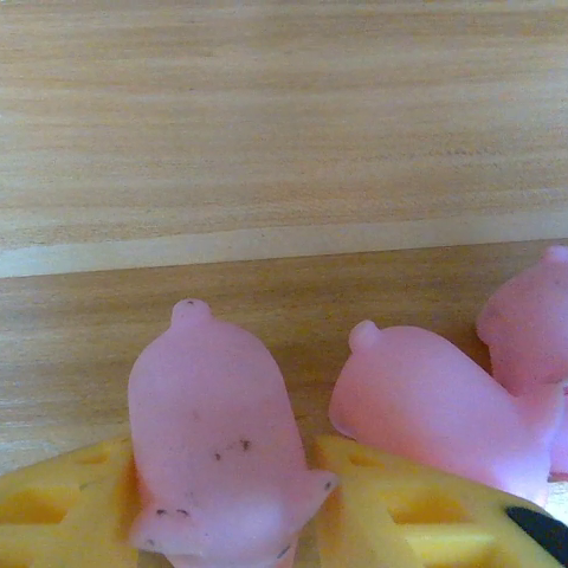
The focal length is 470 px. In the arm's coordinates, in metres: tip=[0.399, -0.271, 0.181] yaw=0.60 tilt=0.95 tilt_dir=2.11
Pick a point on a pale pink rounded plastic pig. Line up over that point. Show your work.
Pale pink rounded plastic pig: pixel (540, 324)
Going straight down, the gripper lands at: (228, 457)
Error right in the image ≈ 0.065 m
Error up in the image ≈ 0.026 m
Image right, in the arm's axes = (cos(yaw), sin(yaw)) = (cos(0.60), sin(0.60)) = (0.825, 0.565)
Image up, in the arm's axes = (-sin(yaw), cos(yaw)) = (-0.565, 0.825)
Move = error right × image right + error up × image up = 0.065 × (0.825, 0.565) + 0.026 × (-0.565, 0.825) = (0.039, 0.058) m
Target = tip + move = (0.399, -0.271) + (0.039, 0.058) = (0.438, -0.213) m
Length of the move = √(0.039² + 0.058²) = 0.070 m
Already lined up (within 0.02 m)? 0.070 ≥ 0.02, so no
